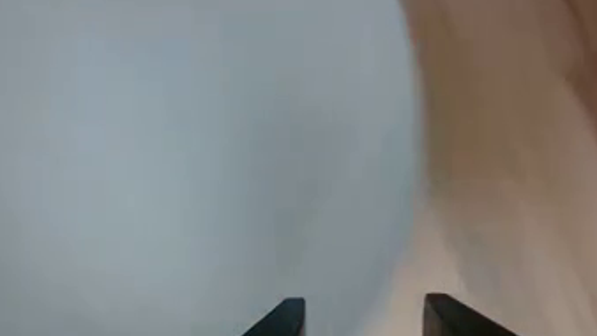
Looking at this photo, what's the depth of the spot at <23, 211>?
21.1 cm

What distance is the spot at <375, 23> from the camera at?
17.4 cm

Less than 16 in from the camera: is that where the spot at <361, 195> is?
yes

